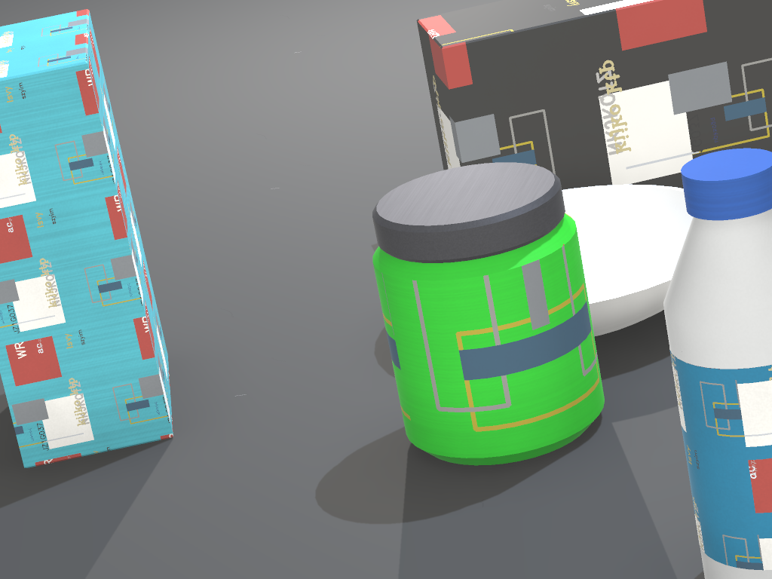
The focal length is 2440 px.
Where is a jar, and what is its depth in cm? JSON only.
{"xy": [486, 313], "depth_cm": 90.3}
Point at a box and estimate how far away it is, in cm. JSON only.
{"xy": [71, 256], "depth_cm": 98.4}
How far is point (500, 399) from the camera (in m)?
0.915
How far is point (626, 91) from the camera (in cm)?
113.9
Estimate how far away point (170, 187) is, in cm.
135.4
